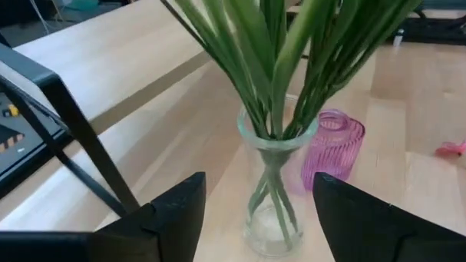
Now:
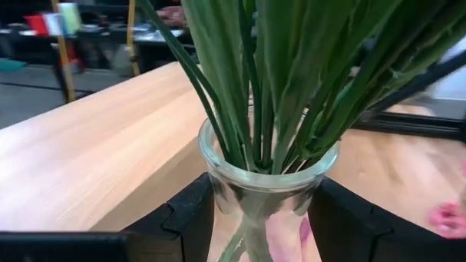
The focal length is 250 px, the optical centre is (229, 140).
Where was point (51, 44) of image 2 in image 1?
out of view
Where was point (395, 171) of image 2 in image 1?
out of view
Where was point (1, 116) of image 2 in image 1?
hidden
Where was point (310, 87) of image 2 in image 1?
moved
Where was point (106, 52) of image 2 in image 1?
out of view
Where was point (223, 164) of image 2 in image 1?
moved
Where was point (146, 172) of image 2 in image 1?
[188, 56]
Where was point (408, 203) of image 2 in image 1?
out of view
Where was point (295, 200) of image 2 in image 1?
moved
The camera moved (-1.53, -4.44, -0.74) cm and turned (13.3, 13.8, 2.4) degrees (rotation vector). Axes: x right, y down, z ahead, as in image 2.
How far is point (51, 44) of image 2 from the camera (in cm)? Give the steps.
In image 1: out of view, so can't triangulate
Depth ≈ 183.1 cm
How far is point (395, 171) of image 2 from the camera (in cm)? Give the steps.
In image 1: out of view, so can't triangulate
Depth ≈ 43.7 cm
